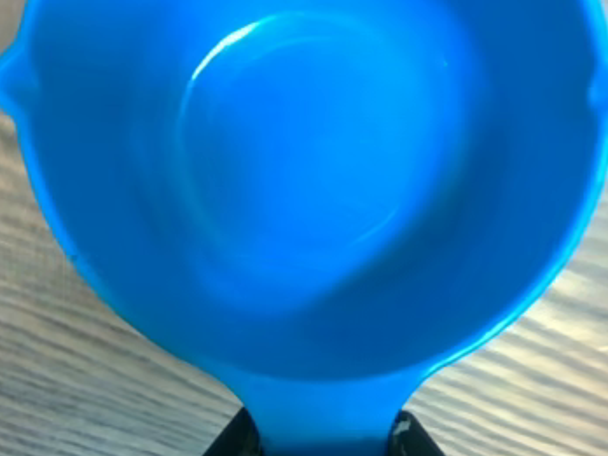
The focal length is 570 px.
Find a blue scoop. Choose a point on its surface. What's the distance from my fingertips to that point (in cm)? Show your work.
Where the fingertips would meet: pixel (328, 436), depth ≈ 9.5 cm
Blue scoop: pixel (318, 100), depth ≈ 11.2 cm
Ahead = object depth - fingertip depth = 11.2 - 9.5 = 1.7 cm
Right of the fingertips ≈ -0.2 cm
Down from the fingertips ≈ -6.0 cm
Total distance = sqrt(ahead^2 + right^2 + down^2) = sqrt(1.7^2 + (-0.2)^2 + (-6.0)^2) = 6.2 cm
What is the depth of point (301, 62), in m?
0.111
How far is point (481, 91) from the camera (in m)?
0.107
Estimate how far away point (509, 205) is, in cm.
10.0
